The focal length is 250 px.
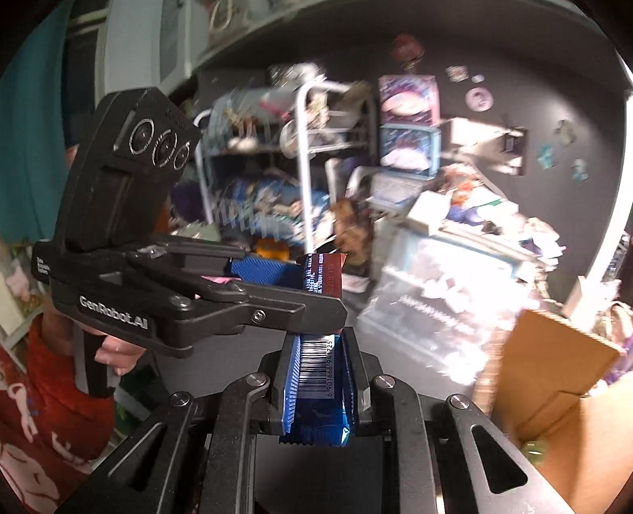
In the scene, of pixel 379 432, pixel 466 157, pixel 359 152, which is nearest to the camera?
pixel 379 432

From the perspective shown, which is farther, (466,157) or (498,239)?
(466,157)

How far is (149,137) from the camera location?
9.3cm

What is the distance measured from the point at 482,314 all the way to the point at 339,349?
0.961 feet

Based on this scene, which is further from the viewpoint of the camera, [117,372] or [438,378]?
[438,378]

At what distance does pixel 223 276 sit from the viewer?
15.6 cm

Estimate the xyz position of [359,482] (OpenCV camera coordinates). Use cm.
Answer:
(4.5, 23.3, 17.5)

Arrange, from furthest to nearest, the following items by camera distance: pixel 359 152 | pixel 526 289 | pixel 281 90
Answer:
pixel 359 152 > pixel 281 90 > pixel 526 289

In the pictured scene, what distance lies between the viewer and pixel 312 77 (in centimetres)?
34.5

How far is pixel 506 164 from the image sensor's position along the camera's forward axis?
14.58 inches

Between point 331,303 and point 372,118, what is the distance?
531 millimetres

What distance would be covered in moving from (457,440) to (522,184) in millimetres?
520

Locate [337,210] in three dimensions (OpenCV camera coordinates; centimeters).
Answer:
(4.2, -9.1, 48.3)

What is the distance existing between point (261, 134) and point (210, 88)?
0.335 metres

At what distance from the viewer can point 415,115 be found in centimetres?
32.9

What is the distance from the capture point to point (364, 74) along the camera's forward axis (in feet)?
1.502

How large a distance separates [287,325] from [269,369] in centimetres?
2.0

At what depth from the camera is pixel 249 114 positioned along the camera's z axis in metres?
0.393

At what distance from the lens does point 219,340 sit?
365 millimetres

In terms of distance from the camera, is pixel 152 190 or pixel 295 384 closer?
pixel 295 384

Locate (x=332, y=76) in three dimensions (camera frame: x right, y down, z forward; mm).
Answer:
(40, -452, 502)

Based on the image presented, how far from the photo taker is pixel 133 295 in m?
0.065

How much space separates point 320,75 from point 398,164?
0.258 m
